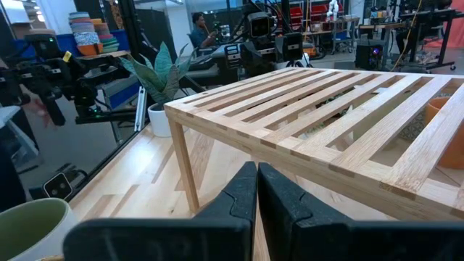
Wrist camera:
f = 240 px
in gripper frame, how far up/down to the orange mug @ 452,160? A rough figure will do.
12 cm down.
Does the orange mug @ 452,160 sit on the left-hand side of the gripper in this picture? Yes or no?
No
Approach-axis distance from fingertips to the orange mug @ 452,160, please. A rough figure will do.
Approximately 25 cm.
